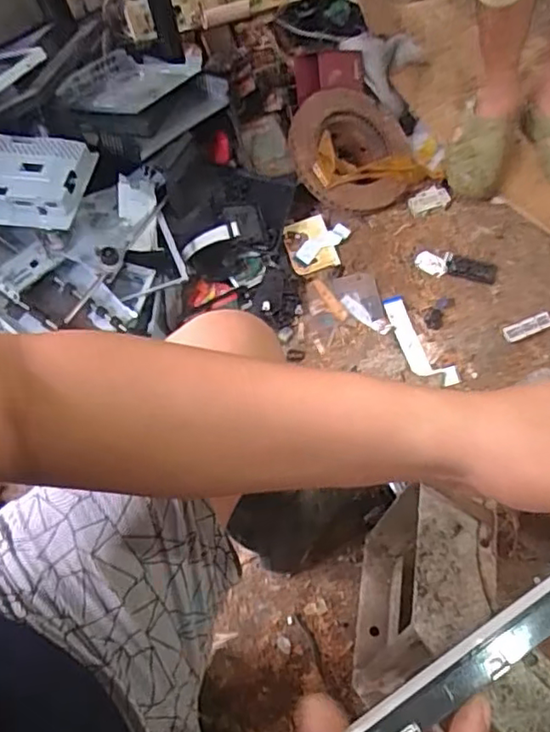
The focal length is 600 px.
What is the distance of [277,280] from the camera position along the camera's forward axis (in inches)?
45.46

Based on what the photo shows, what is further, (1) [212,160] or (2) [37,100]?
(1) [212,160]

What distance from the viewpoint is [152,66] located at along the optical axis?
3.976ft

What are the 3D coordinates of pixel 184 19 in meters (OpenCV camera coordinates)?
(-0.171, -0.683, 1.289)

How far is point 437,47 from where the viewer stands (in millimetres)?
1423

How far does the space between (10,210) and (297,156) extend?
1.709 ft

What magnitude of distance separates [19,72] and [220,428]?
953mm

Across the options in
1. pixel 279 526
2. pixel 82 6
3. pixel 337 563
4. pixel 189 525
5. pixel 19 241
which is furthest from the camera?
pixel 82 6

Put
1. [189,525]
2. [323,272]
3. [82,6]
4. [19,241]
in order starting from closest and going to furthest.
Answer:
[189,525]
[19,241]
[323,272]
[82,6]

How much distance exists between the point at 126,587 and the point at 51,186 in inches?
29.45

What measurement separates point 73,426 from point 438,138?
3.867 ft

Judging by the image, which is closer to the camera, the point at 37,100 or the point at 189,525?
the point at 189,525

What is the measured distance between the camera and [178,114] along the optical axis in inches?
43.72

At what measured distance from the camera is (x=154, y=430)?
287 millimetres

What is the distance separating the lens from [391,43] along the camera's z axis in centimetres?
129.3

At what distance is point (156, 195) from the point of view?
3.660ft

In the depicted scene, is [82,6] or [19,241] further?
[82,6]

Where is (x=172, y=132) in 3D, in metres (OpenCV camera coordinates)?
(-0.167, -0.392, 1.085)

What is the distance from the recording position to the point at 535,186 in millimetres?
1197

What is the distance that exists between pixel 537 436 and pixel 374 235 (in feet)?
3.253

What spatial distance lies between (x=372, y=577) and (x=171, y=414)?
0.658 metres

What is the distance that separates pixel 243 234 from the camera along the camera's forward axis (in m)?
1.127

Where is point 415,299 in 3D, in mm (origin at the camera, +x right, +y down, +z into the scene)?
(269, -120, 1122)
